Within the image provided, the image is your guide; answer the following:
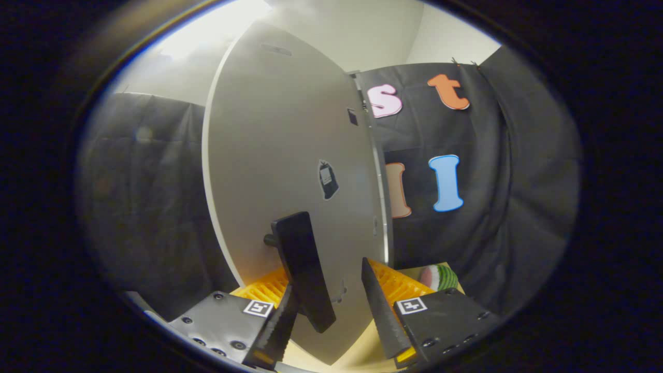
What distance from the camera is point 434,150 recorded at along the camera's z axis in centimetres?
72.3

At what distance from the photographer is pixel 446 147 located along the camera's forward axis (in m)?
0.687

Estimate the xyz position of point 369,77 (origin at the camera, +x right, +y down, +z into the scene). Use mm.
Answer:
(198, -792, 770)

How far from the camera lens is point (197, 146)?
0.730 metres

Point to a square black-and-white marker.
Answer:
(258, 308)

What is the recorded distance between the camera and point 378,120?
0.824m

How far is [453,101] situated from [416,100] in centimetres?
21.6

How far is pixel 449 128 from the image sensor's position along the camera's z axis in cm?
64.9

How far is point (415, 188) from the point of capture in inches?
32.19

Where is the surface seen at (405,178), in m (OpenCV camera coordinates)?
(0.365, -0.086, 0.831)

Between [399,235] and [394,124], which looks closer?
[394,124]

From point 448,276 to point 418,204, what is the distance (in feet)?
1.512

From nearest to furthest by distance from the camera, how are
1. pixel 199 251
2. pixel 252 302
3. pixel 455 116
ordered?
pixel 252 302 < pixel 455 116 < pixel 199 251

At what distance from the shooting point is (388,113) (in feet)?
2.583

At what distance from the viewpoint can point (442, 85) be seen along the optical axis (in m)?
0.580

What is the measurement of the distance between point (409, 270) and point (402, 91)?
46.98 inches

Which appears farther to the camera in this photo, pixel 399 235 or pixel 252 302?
pixel 399 235

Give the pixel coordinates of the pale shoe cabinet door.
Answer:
(290, 171)

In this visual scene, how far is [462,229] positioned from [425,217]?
24.0 centimetres
